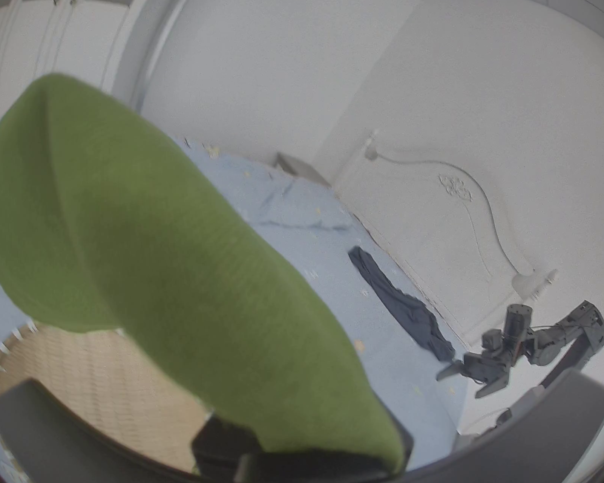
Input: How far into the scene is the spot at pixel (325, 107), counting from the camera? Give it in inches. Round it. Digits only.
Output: 59
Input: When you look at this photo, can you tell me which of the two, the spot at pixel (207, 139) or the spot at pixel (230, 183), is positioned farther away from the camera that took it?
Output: spot at pixel (207, 139)
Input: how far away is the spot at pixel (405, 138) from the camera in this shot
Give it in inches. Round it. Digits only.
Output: 44
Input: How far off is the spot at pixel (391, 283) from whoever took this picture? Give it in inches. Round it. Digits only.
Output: 31
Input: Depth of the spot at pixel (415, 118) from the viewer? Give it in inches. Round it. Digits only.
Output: 42
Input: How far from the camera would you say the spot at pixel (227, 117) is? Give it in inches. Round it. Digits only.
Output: 48
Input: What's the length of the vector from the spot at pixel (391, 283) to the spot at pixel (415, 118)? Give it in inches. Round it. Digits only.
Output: 44
